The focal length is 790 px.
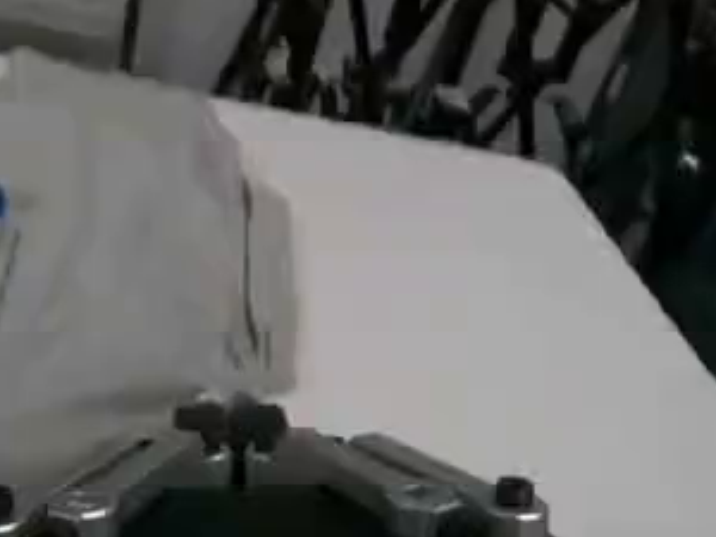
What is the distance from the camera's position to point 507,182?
2.467ft

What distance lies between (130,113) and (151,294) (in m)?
0.256

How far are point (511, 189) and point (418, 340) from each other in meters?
0.280

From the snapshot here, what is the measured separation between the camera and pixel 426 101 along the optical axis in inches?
51.01

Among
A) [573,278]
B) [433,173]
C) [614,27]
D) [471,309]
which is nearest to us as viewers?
[471,309]

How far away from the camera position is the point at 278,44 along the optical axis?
1.163m

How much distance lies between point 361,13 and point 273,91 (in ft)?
0.617

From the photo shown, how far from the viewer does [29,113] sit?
1.975 ft

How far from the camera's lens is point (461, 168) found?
2.460 ft

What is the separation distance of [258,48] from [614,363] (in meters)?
0.791

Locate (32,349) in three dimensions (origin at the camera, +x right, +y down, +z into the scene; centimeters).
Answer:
(-17.0, 4.3, 39.1)

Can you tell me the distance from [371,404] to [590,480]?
0.121m

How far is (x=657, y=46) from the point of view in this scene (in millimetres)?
1308

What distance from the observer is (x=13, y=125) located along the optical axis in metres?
0.581

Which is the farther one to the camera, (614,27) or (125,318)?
(614,27)

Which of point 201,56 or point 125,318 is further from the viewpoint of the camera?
point 201,56

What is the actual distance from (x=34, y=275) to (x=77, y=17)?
27.40 inches

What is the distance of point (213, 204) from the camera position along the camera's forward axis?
0.567m

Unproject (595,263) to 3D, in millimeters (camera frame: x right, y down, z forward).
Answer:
(182, -4, 668)

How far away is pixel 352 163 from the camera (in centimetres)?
69.5

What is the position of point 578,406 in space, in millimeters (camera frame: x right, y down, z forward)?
(127, 81, 500)

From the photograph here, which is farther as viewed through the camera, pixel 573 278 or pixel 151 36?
pixel 151 36

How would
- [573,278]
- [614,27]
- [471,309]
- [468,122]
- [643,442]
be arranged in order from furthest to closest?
[614,27] → [468,122] → [573,278] → [471,309] → [643,442]
